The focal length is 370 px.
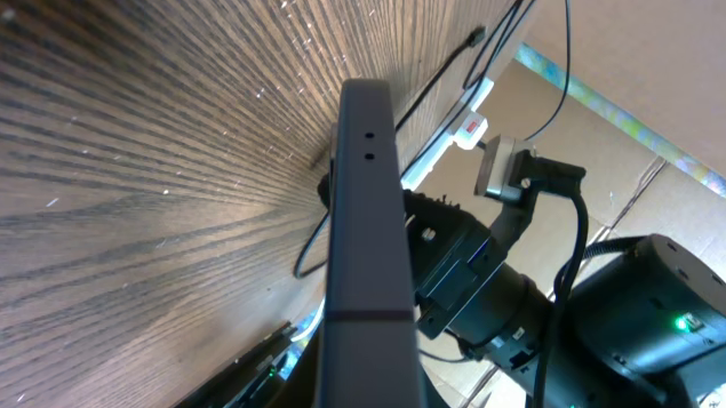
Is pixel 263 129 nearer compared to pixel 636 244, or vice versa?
pixel 263 129

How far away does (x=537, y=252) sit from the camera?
936 millimetres

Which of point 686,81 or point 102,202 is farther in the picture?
point 686,81

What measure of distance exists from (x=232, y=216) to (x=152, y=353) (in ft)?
0.30

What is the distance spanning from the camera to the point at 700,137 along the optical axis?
0.79m

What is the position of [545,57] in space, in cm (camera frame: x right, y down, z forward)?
(46.1, -36.8, 92.7)

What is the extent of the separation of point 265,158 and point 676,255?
8.39 inches

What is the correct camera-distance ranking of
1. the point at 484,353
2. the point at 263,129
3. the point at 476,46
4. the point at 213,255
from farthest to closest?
the point at 476,46
the point at 484,353
the point at 213,255
the point at 263,129

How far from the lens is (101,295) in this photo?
119 millimetres

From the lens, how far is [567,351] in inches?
8.47

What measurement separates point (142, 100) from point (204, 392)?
318 millimetres

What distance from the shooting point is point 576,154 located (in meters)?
0.93

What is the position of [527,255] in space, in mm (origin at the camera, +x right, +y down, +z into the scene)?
(419, 131, 939)

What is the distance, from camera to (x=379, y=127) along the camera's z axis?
0.10m

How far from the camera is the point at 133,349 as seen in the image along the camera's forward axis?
166 mm

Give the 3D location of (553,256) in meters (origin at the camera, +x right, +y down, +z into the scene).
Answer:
(0.482, 0.133, 0.930)

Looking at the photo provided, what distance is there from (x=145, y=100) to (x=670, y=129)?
3.501 feet

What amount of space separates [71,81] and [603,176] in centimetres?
107.9

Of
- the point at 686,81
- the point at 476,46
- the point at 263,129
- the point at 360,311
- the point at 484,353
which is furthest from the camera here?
the point at 686,81

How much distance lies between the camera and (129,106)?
0.08 meters

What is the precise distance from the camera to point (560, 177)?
0.743 ft

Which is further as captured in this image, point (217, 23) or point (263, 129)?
point (263, 129)

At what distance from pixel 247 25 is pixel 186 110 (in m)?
0.03
